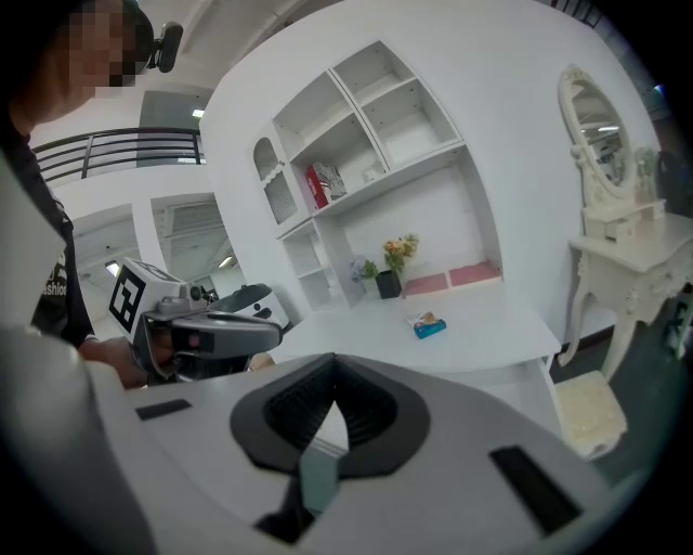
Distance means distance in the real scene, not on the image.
Point (x=292, y=145) to point (x=349, y=314), how far? No need to be exact. Reply in plain English.
Point (x=349, y=314) lies at a distance from point (x=292, y=145) of about 98 cm.
Point (x=220, y=292) to point (x=416, y=239), how far? No need to be exact. Reply in plain English.
Point (x=416, y=239) lies at a distance from point (x=220, y=292) of about 614 cm.
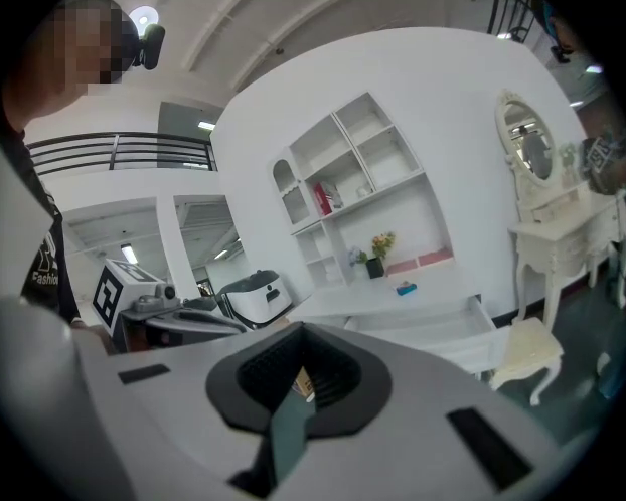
Point (x=329, y=224) to point (x=254, y=242), how far? No need to be exact. Reply in plain English.
Point (x=254, y=242) lies at a distance from point (x=329, y=224) of about 115 cm.
Point (x=253, y=196) to point (x=189, y=212), how far? No need to be exact. Reply in plain English.
Point (x=189, y=212) lies at a distance from point (x=253, y=196) of about 131 cm.
